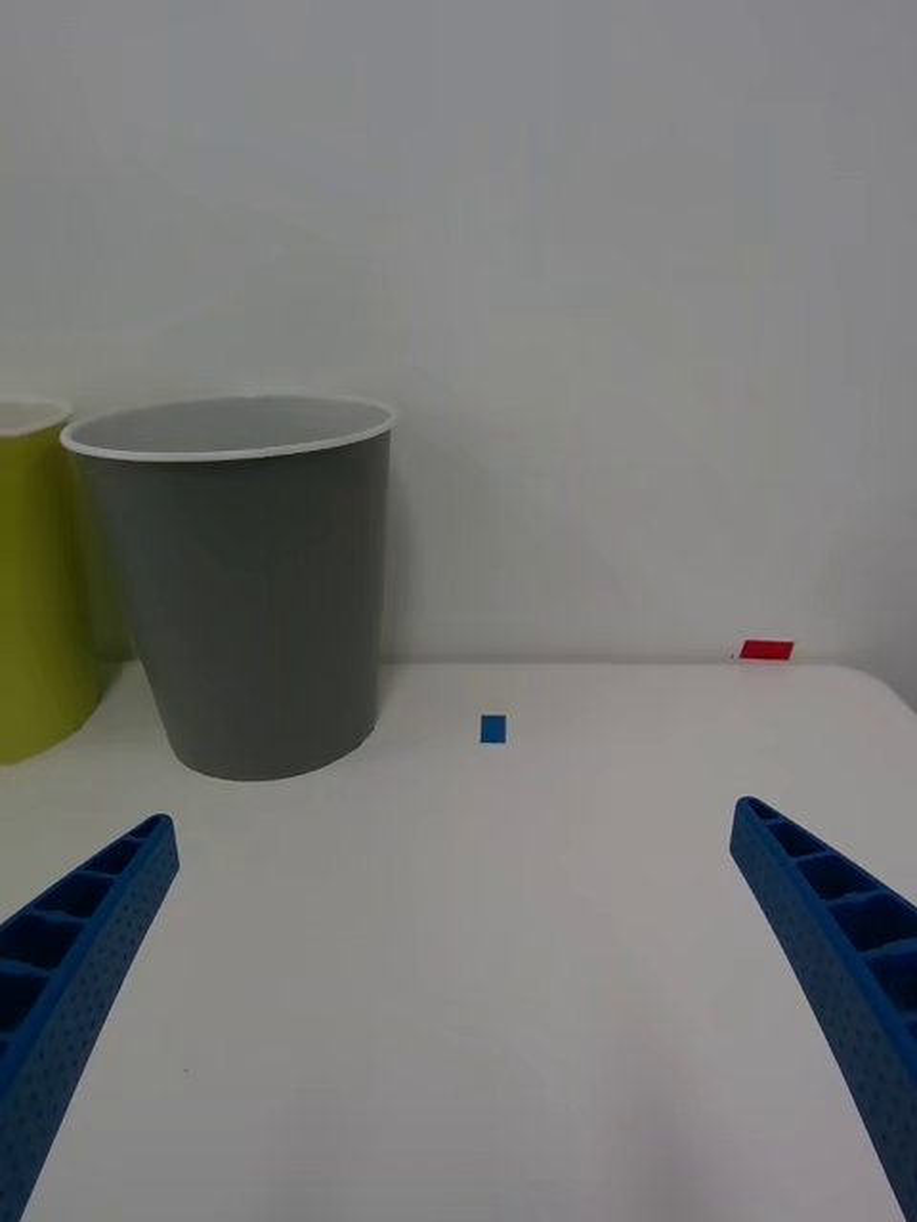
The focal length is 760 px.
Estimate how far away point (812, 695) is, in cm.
61.2
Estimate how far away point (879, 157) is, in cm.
49.8
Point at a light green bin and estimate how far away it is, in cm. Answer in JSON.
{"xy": [37, 571], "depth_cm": 50.3}
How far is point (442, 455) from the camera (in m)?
0.591
